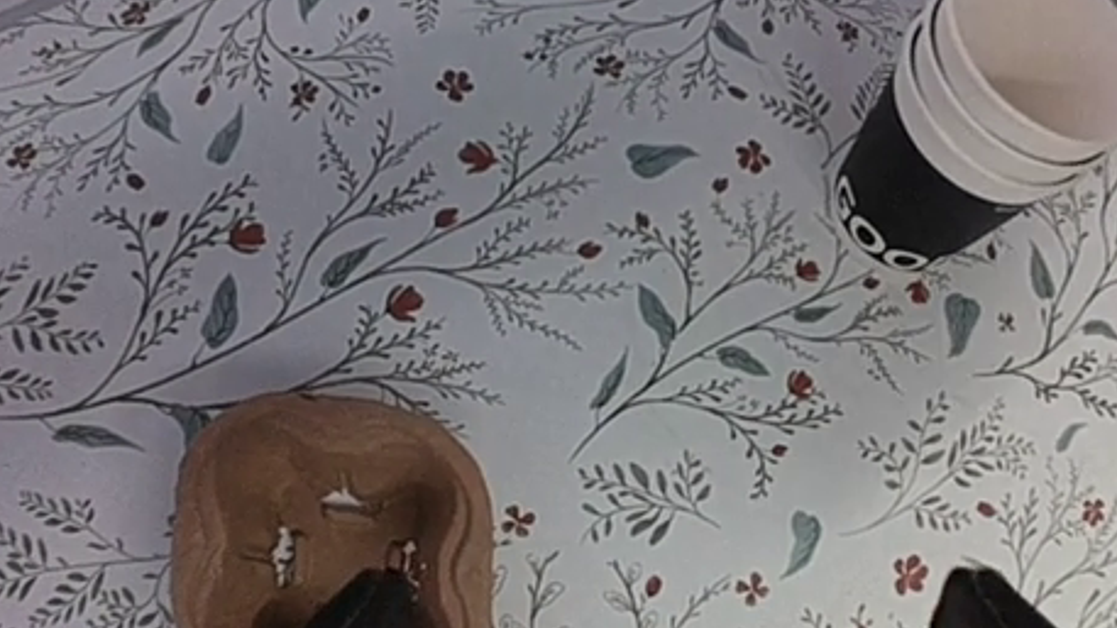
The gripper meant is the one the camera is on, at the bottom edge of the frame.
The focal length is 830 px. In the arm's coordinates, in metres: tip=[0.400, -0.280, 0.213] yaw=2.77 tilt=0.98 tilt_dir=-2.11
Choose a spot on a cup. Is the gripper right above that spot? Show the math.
Cup: pixel (1037, 50)
Going straight down, the gripper lands at: (537, 620)
Offset right in the image ≈ 0.161 m
Offset up in the image ≈ 0.190 m
Image right, in the arm's axes = (cos(yaw), sin(yaw)) = (cos(2.77), sin(2.77)) = (-0.932, 0.363)
Image up, in the arm's axes = (-sin(yaw), cos(yaw)) = (-0.363, -0.932)
Move = offset right × image right + offset up × image up = 0.161 × (-0.932, 0.363) + 0.190 × (-0.363, -0.932) = (-0.219, -0.119) m
Goal = tip + move = (0.400, -0.280) + (-0.219, -0.119) = (0.181, -0.399) m
Length of the move = √((-0.219)² + (-0.119)²) = 0.249 m
Lined up (within 0.02 m)? 0.249 ≥ 0.02, so no
